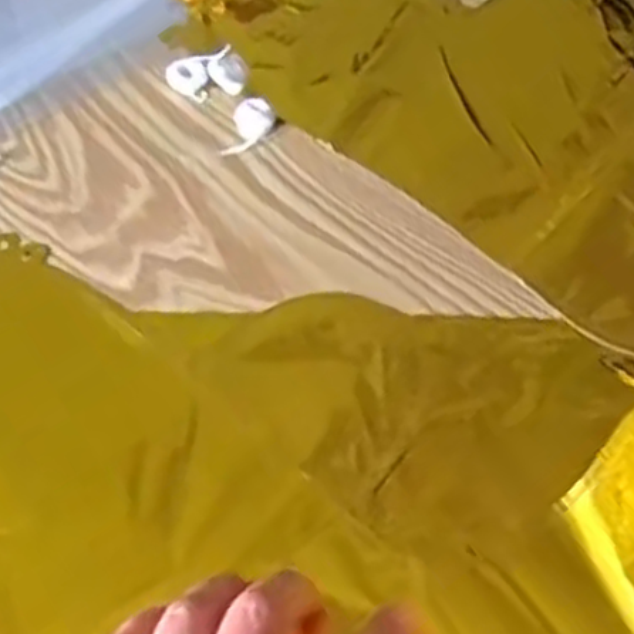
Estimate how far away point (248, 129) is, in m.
0.512
